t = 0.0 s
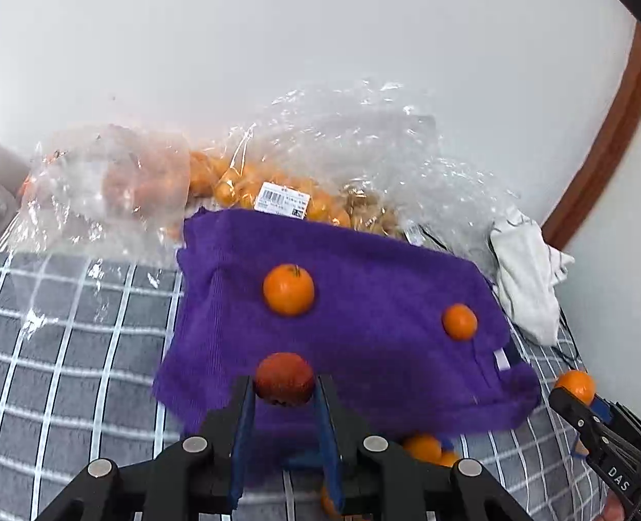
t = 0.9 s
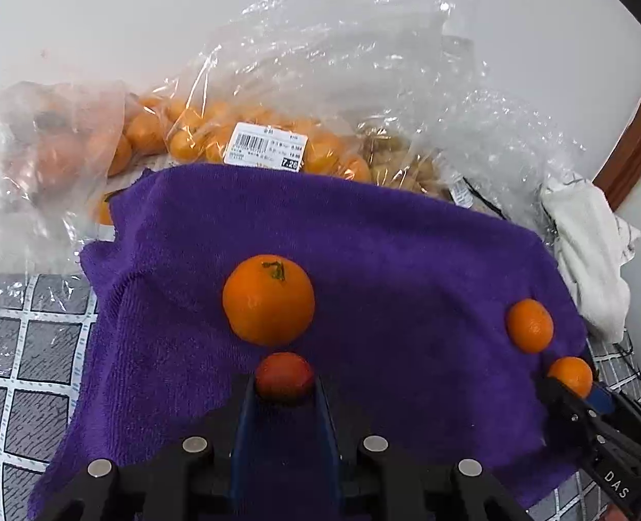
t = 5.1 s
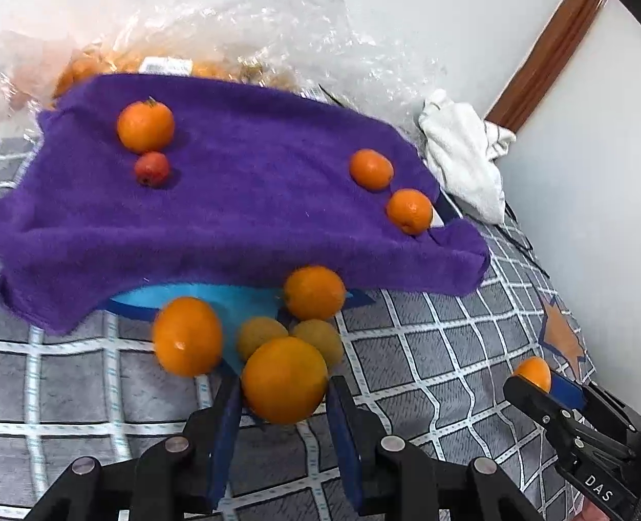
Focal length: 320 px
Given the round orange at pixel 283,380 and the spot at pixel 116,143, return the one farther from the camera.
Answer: the spot at pixel 116,143
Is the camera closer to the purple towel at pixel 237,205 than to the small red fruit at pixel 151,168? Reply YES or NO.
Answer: NO
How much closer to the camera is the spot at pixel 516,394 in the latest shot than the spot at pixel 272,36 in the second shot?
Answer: 5.7 centimeters
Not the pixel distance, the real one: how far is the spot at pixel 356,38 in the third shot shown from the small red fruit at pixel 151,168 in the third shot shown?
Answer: approx. 34.8 centimeters
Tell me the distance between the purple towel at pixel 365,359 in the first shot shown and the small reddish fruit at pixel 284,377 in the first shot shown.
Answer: approx. 16.5 centimeters
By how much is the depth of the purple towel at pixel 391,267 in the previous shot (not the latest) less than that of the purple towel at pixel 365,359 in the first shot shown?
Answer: 5.0 centimeters
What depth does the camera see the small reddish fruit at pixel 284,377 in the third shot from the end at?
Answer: approx. 10.9 centimeters
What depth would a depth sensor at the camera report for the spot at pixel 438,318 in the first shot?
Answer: approx. 33.5 centimeters
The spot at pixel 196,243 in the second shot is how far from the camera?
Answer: approx. 15.0 centimeters
